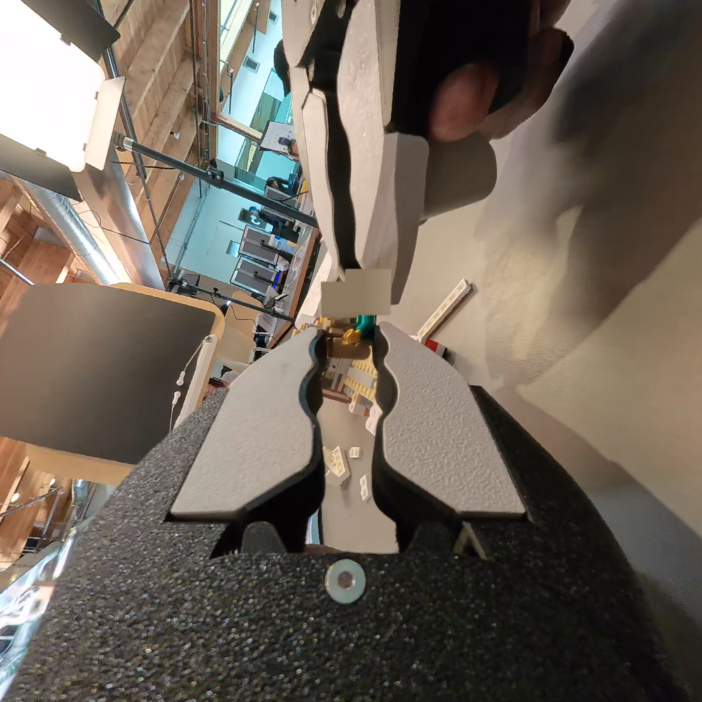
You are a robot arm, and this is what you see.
### Depth check: which is nearer the camera, the point at (288, 359) or the point at (168, 163)?
the point at (288, 359)

### Checking: how far is the point at (652, 402) from the point at (288, 359) in cm?
around 10.9 cm

### Does the camera see the point at (476, 122) from a shorter distance than the point at (273, 337)? (Y/N)
Y

### Ranking the point at (115, 95) and the point at (250, 311) by distance from the camera, which comes out farther?
the point at (250, 311)

### So how far away from us is the point at (652, 402) in this picture in cm?
around 9.7 cm

